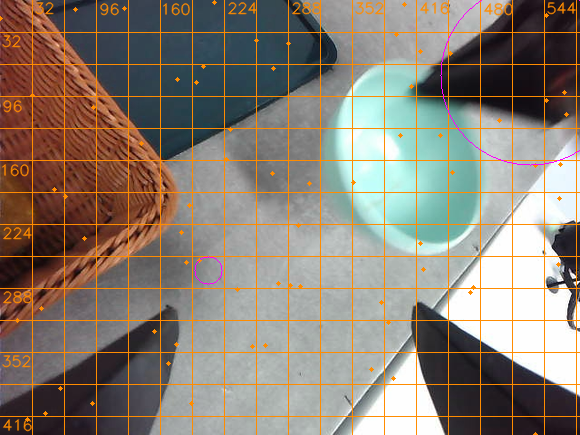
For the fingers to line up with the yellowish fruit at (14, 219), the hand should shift 165 millimeters to the left.
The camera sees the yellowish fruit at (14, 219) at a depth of 239 millimeters.
